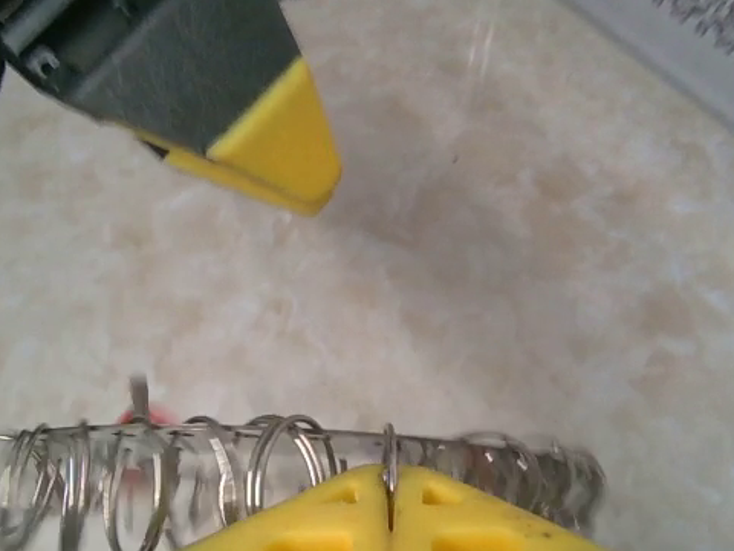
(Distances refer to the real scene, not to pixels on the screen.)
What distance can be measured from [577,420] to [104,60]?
0.308 metres

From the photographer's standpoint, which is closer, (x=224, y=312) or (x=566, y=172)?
(x=224, y=312)

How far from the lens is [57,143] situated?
0.475m

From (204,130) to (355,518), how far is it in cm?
10.5

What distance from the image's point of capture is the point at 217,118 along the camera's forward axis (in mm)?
147

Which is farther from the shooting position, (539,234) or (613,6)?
(613,6)

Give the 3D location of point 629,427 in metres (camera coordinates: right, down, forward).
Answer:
(0.155, 0.090, 0.348)

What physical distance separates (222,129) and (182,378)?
0.239 meters

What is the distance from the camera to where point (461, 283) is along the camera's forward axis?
0.409 m

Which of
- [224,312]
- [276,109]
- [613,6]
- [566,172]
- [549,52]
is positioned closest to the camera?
[276,109]

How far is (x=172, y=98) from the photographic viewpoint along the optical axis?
14.5 cm

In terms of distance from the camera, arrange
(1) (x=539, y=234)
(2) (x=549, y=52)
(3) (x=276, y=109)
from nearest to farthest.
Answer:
1. (3) (x=276, y=109)
2. (1) (x=539, y=234)
3. (2) (x=549, y=52)

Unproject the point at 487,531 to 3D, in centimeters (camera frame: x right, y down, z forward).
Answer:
(1.4, 3.0, 7.1)

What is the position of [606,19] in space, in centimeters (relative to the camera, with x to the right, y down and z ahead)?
(26.4, -28.3, 64.7)

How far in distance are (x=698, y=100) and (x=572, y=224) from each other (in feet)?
0.860

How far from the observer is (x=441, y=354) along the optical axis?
0.373 m

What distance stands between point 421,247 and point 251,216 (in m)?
0.124

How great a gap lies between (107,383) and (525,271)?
0.276 metres

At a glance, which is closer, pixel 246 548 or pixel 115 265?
pixel 246 548

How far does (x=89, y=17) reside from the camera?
0.496 ft

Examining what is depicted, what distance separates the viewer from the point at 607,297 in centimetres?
40.7

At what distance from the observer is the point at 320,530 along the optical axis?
0.236ft

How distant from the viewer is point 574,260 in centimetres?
42.6
